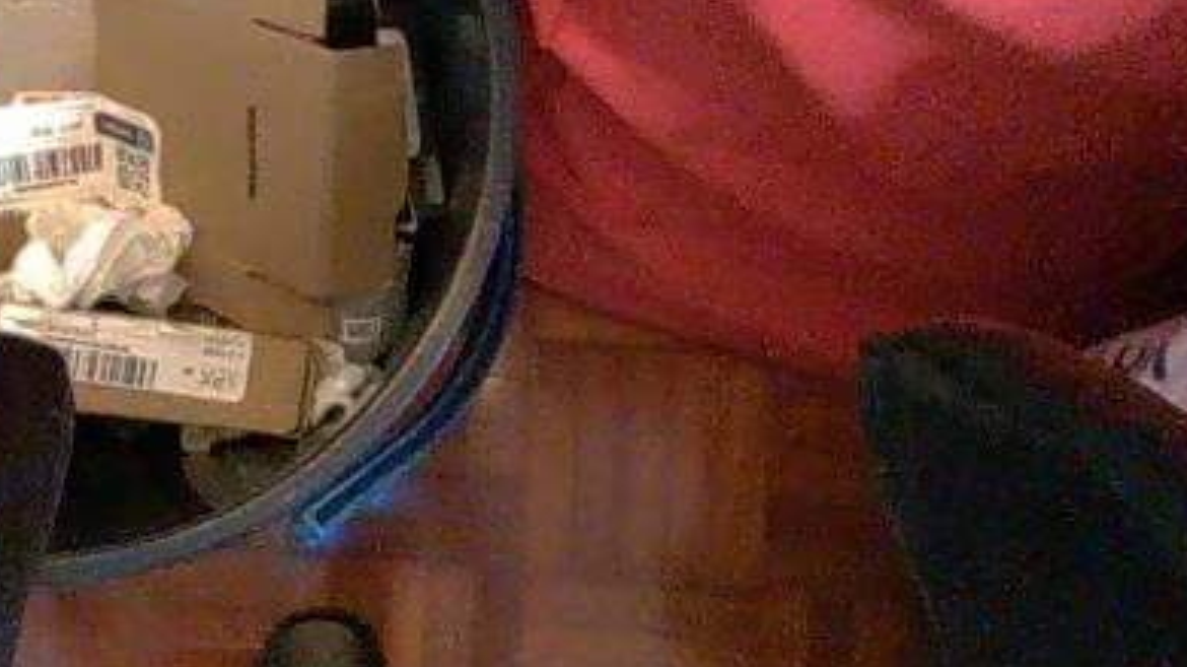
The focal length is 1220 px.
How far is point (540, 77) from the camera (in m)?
0.41
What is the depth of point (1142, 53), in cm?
29.6
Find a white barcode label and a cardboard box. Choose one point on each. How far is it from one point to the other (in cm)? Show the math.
White barcode label: at (47, 147), depth ~ 50.9 cm
Cardboard box: at (132, 367), depth ~ 47.6 cm
Offset in the image plane ~ 10.0 cm
Depth offset = 50.9 - 47.6 = 3.3 cm
Total distance = sqrt(offset in the image plane**2 + depth offset**2) = sqrt(10.0**2 + 3.3**2) = 10.5 cm
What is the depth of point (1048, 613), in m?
0.08
